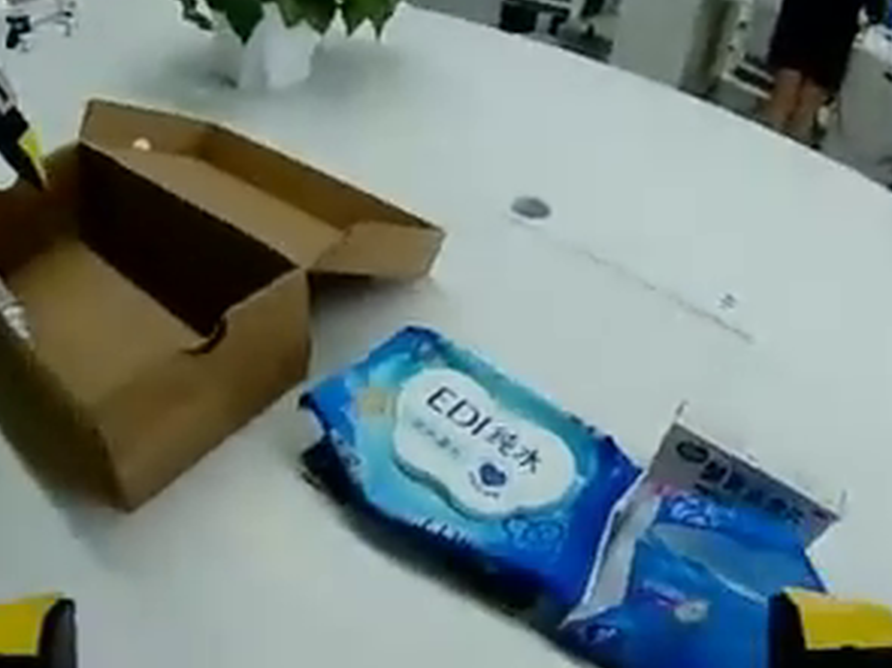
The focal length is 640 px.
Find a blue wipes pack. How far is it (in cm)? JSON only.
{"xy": [509, 488], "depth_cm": 32.9}
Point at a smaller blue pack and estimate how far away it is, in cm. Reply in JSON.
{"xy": [669, 618], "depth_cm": 26.2}
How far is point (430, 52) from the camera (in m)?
1.00
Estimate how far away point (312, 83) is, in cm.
84.6
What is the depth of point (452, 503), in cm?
32.2
